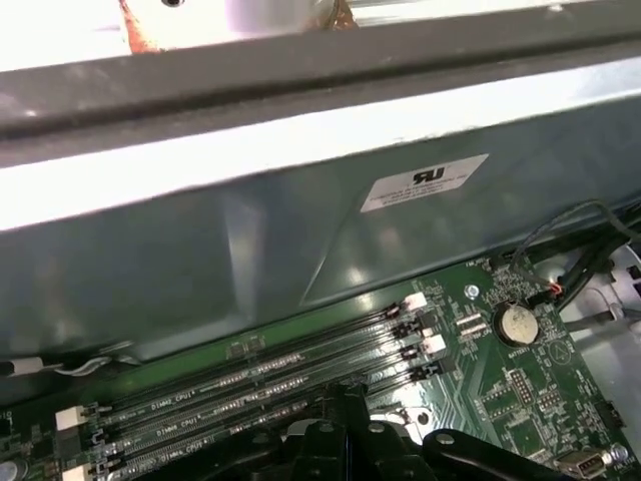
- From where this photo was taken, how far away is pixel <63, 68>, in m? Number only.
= 0.043
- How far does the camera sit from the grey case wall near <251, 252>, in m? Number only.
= 0.100
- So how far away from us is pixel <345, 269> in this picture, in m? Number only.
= 0.147
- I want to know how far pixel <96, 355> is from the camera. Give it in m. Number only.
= 0.144
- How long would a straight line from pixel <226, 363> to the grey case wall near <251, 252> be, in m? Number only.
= 0.096
